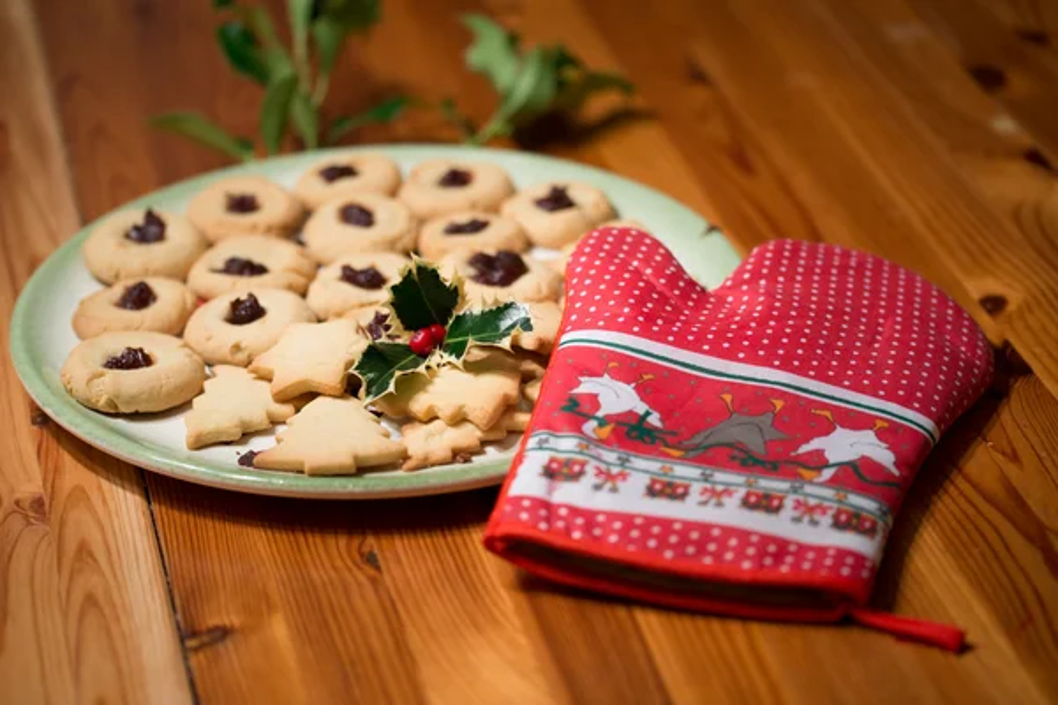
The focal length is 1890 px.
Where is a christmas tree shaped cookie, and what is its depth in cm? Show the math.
Location: (332, 439)
Opposite edges: (258, 453), (399, 441)
Size in pixels = sqrt((399 - 258)^2 + (453 - 441)^2) = 142 px
True size ≈ 5.5 cm
Distance = focal length * true size / size in pixels = 1890 * 5.5 / 142 = 73.2 cm
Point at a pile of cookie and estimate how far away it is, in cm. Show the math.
Location: (321, 302)
Opposite edges: (67, 360), (612, 217)
Size in pixels = sqrt((612 - 67)^2 + (360 - 217)^2) = 563 px
True size ≈ 24.2 cm
Distance = focal length * true size / size in pixels = 1890 * 24.2 / 563 = 81.2 cm
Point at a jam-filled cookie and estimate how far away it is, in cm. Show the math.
Location: (133, 372)
Opposite edges: (60, 372), (205, 372)
Size in pixels = 205 - 60 = 145 px
True size ≈ 5.8 cm
Distance = focal length * true size / size in pixels = 1890 * 5.8 / 145 = 75.6 cm
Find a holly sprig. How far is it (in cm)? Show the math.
Location: (432, 328)
Opposite edges: (353, 367), (521, 304)
Size in pixels = sqrt((521 - 353)^2 + (367 - 304)^2) = 179 px
True size ≈ 7.2 cm
Distance = focal length * true size / size in pixels = 1890 * 7.2 / 179 = 76.0 cm
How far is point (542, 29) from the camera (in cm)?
107.5
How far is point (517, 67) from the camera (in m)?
0.988
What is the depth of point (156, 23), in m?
1.079
